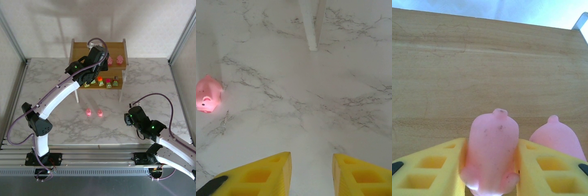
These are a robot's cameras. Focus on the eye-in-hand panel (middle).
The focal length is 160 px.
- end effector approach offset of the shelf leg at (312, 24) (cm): 13.5
